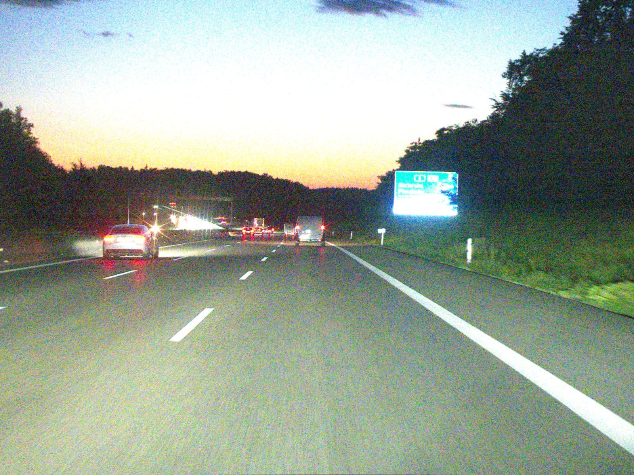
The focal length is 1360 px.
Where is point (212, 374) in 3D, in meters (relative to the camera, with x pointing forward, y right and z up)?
(13.16, -1.01, -1.31)

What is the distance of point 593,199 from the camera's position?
51.3 metres

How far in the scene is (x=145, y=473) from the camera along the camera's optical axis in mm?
8012

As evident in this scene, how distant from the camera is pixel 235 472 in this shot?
8127 millimetres

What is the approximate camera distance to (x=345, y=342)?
54.7 feet

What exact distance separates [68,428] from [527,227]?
59.4 meters

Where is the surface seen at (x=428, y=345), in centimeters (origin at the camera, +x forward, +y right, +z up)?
(1638, 135, -129)

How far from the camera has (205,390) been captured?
39.7ft

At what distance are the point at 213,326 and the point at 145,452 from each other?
10355 millimetres

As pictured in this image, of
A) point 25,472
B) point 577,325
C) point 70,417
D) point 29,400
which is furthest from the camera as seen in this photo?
point 577,325

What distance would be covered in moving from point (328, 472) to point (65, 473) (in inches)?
61.3

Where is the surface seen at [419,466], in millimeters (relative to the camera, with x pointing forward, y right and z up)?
(8362, 629, -1404)

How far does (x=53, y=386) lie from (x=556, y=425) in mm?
4611

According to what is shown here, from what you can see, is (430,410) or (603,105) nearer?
(430,410)

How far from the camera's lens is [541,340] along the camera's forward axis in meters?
17.2

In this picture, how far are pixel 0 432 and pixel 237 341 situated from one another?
7.34 metres

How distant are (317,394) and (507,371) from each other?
266 centimetres

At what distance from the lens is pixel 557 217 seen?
2265 inches

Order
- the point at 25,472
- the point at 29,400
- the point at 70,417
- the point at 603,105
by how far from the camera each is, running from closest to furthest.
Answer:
the point at 25,472
the point at 70,417
the point at 29,400
the point at 603,105

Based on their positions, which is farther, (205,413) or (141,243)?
(141,243)

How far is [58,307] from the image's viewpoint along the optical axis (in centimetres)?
2259

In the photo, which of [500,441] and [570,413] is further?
[570,413]

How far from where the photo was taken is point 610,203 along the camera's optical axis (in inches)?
1977
